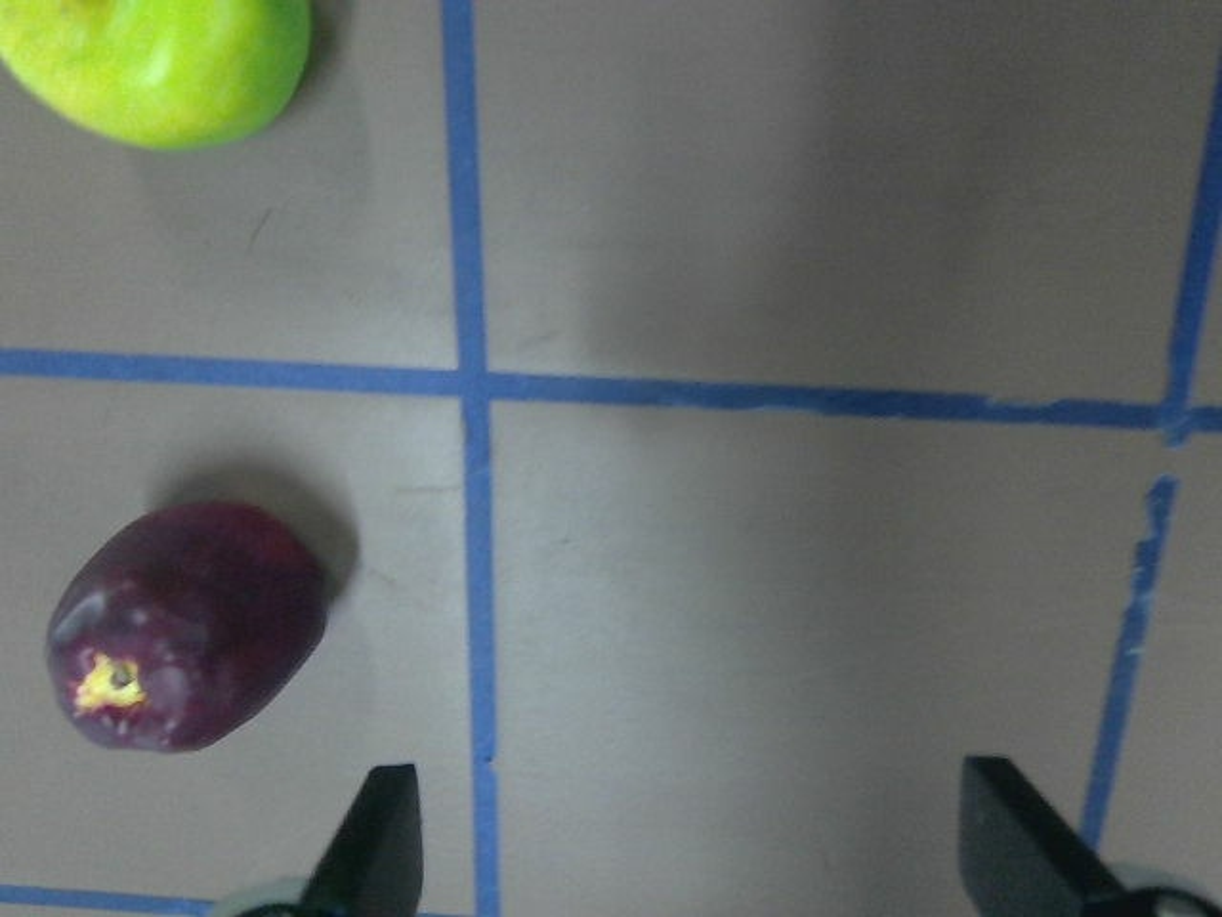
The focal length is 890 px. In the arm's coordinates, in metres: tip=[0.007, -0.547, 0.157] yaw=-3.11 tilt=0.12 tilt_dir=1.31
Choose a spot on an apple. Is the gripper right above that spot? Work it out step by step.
Apple: pixel (159, 75)
Where the gripper would land: (668, 518)
Offset right in the picture: about -0.133 m
Offset up in the picture: about 0.142 m
Picture right, in the arm's axes = (cos(yaw), sin(yaw)) = (cos(-3.11), sin(-3.11)) = (-1.000, -0.032)
Picture up, in the arm's axes = (-sin(yaw), cos(yaw)) = (0.032, -1.000)
Move = offset right * picture right + offset up * picture up = -0.133 * (-1.000, -0.032) + 0.142 * (0.032, -1.000) = (0.138, -0.138) m
Goal = tip + move = (0.007, -0.547) + (0.138, -0.138) = (0.145, -0.685) m
Distance to move = sqrt(0.138^2 + (-0.138)^2) = 0.195 m
Lined up (within 0.02 m)? 0.195 >= 0.02, so no
